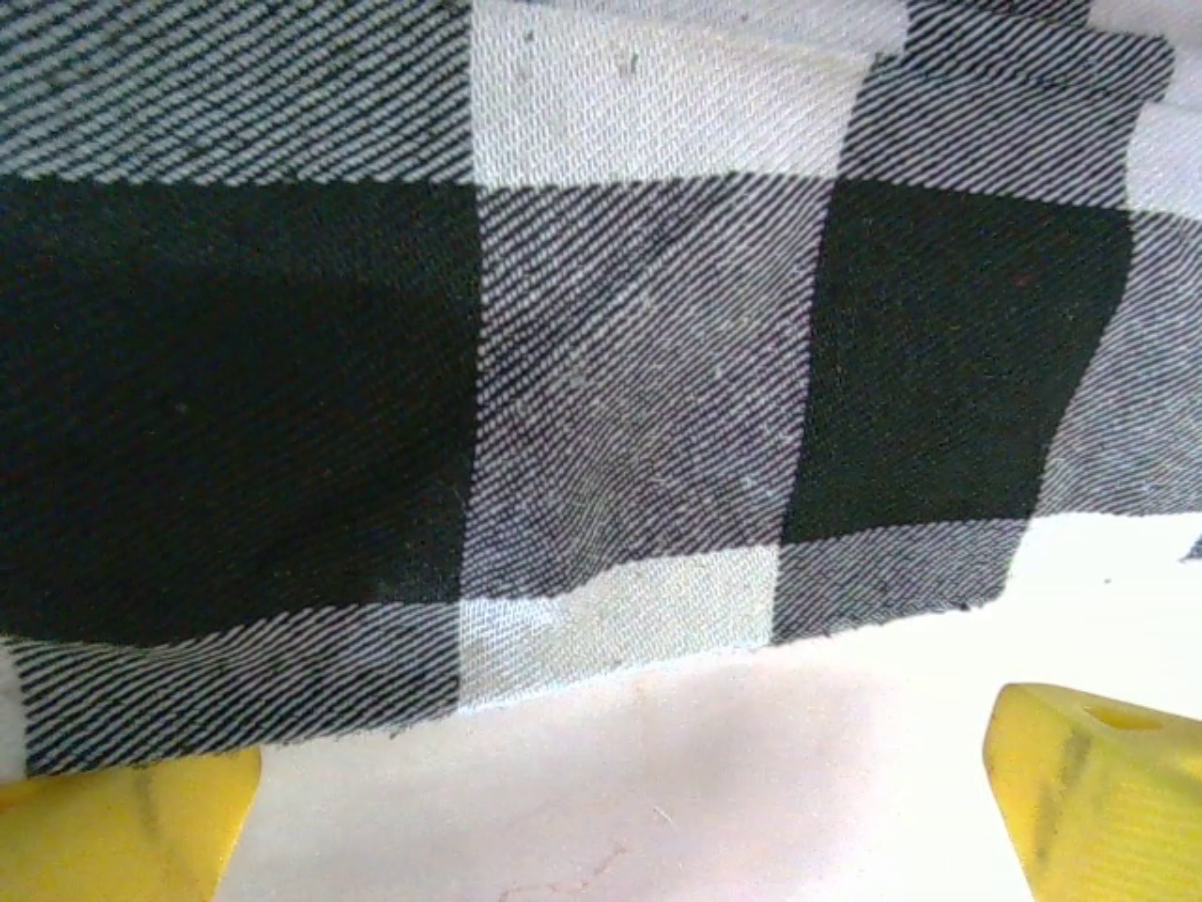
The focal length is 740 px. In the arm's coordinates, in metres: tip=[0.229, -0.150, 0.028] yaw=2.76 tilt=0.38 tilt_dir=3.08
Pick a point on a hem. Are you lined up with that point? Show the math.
Hem: at (620, 662)
Where the gripper would land: (580, 666)
Gap right in the image: about -0.002 m
Gap up in the image: about 0.014 m
Image right, in the arm's axes = (cos(yaw), sin(yaw)) = (cos(2.76), sin(2.76)) = (-0.928, 0.372)
Image up, in the arm's axes = (-sin(yaw), cos(yaw)) = (-0.372, -0.928)
Move = gap right * image right + gap up * image up = -0.002 * (-0.928, 0.372) + 0.014 * (-0.372, -0.928) = (-0.003, -0.014) m
Target = tip + move = (0.229, -0.150) + (-0.003, -0.014) = (0.226, -0.164) m
Distance to move = sqrt((-0.003)^2 + (-0.014)^2) = 0.014 m
Lined up (within 0.02 m)? 0.014 < 0.02, so yes
